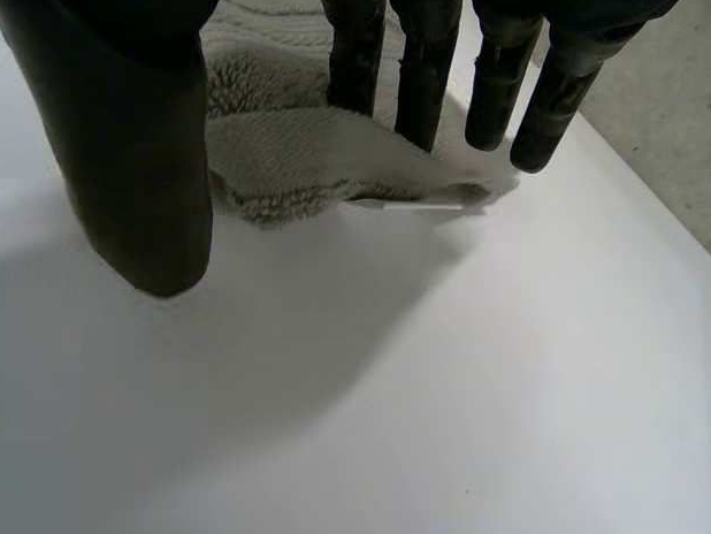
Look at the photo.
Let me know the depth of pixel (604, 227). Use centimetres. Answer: ~34.9cm.
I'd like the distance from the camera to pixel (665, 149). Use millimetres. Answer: ~558mm.
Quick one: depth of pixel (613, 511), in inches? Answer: ~8.1in.
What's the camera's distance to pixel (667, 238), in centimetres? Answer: ~46.7cm.
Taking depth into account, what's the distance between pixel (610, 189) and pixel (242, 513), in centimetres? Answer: ~44.6cm.
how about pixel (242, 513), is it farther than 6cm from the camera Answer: Yep.
